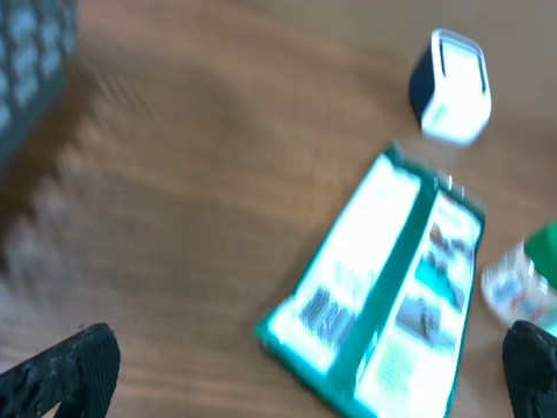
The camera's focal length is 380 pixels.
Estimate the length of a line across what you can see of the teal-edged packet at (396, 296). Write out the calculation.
Real size ≈ 13.2 cm
Endpoints: (322, 243), (462, 343)
Apparent size = √((462 - 322)² + (343 - 243)²) = 172 px
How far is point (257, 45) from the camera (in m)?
0.494
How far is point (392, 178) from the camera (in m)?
0.387
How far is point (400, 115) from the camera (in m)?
0.512
